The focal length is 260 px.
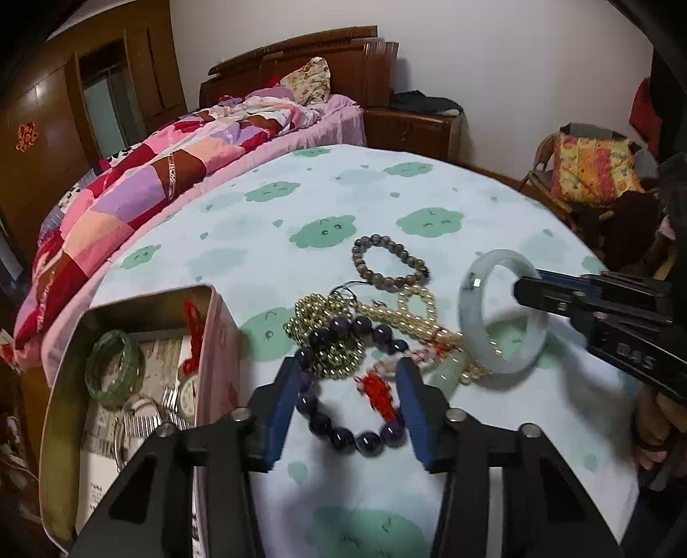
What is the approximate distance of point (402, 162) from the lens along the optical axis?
340 mm

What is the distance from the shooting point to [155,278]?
22.5 centimetres

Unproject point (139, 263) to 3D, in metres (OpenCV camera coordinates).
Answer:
(-0.245, -0.039, 0.241)

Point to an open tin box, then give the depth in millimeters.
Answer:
[129,309], 156 millimeters

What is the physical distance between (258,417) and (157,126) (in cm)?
355.9

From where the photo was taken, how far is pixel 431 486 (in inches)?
4.25

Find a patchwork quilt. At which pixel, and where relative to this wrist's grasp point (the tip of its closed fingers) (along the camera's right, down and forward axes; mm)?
(150,180), offset (-640, -412, 497)

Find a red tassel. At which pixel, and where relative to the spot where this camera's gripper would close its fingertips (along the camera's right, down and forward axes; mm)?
(378, 395), offset (18, 21, 9)

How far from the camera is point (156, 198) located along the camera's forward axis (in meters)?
0.641

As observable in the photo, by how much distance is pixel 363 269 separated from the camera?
21.0 centimetres

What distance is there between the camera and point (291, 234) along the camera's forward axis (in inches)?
9.96

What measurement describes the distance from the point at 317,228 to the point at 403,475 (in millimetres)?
222

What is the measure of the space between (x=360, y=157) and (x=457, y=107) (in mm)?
1434

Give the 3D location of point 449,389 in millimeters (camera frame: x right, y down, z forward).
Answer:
(60, 54, 138)

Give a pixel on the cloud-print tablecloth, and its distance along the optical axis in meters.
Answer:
(301,206), 0.283 meters

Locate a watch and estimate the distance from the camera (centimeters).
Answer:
[189, 393], 13.7 centimeters

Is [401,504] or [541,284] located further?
[541,284]

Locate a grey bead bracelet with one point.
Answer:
(387, 262)

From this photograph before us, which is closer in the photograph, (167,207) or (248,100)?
(167,207)

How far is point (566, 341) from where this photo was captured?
0.475 feet

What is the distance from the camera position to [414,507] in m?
0.101

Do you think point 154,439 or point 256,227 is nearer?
point 154,439

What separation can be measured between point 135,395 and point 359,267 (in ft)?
0.683
